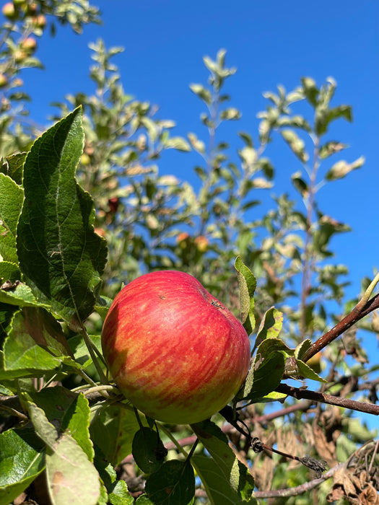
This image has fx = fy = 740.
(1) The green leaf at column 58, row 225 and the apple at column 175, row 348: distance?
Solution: I'd say 8.1 cm.
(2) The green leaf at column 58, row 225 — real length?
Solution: Best guess, 9.4 cm.
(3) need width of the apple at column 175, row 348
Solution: It's about 7.7 cm across.
